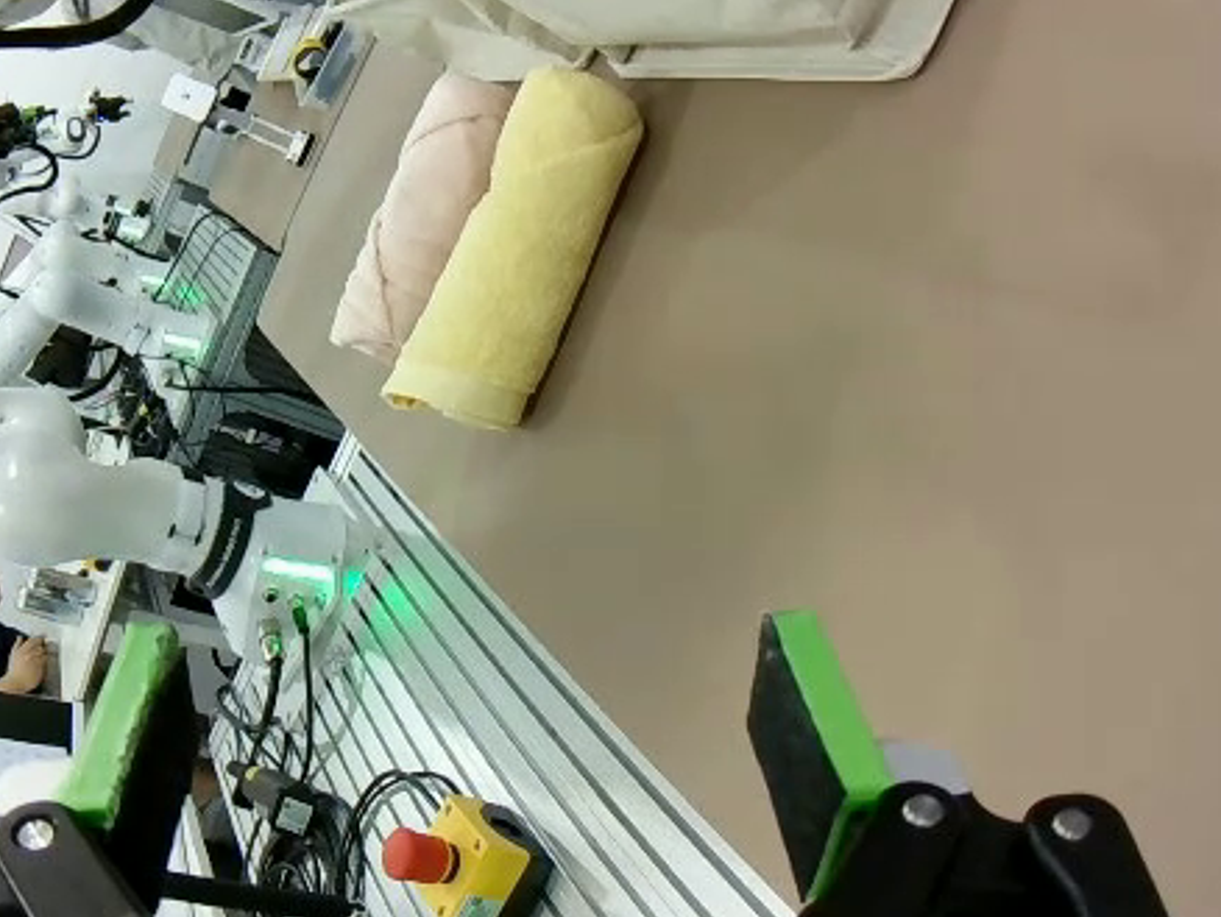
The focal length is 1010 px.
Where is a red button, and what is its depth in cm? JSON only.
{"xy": [416, 857], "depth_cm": 63.0}
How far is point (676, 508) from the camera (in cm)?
46.2
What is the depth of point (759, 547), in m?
0.408
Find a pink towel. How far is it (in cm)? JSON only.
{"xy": [447, 154], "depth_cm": 69.6}
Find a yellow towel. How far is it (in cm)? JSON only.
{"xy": [478, 349], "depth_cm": 55.9}
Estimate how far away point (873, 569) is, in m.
0.355
